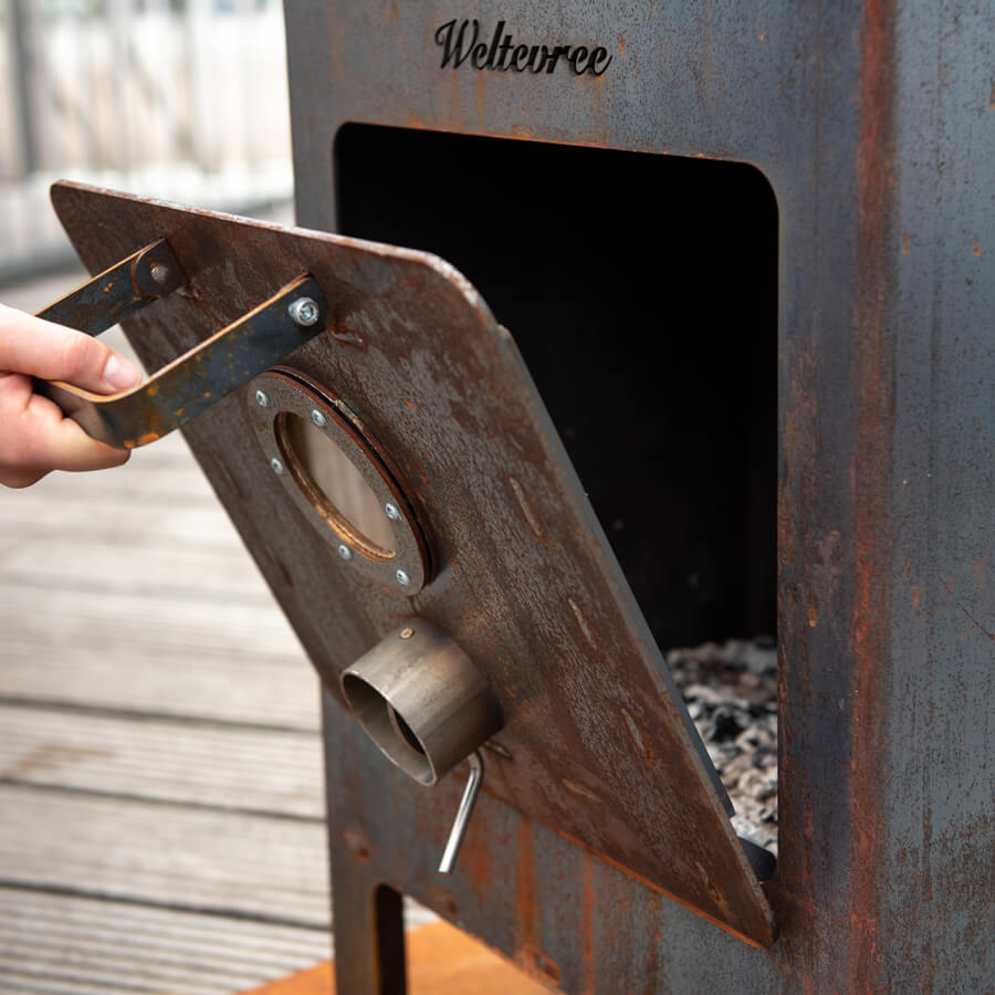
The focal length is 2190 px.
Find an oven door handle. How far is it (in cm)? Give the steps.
Location: (191, 367)
Opposite edges: (37, 380), (326, 314)
Apparent size = √((326 - 37)² + (380 - 314)²) = 296 px
Actual size ≈ 14.1 cm
Distance = focal length × actual size / apparent size = 2190 × 14.1 / 296 = 104.3 cm
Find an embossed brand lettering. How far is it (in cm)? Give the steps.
Location: (513, 53)
Opposite edges: (436, 40), (608, 64)
Apparent size = √((608 - 436)² + (64 - 40)²) = 174 px
Actual size ≈ 9.2 cm
Distance = focal length × actual size / apparent size = 2190 × 9.2 / 174 = 115.8 cm
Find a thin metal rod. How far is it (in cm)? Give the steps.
Location: (462, 815)
Opposite edges: (443, 877), (479, 752)
Apparent size = √((479 - 443)² + (877 - 752)²) = 130 px
Actual size ≈ 7.2 cm
Distance = focal length × actual size / apparent size = 2190 × 7.2 / 130 = 121.3 cm
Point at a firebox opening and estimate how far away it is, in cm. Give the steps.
Location: (627, 367)
Opposite edges: (511, 140), (771, 837)
Apparent size = √((771 - 511)² + (837 - 140)²) = 744 px
Actual size ≈ 51.5 cm
Distance = focal length × actual size / apparent size = 2190 × 51.5 / 744 = 151.6 cm
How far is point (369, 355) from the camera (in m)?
1.055
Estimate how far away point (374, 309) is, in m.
1.022
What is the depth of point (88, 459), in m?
1.097
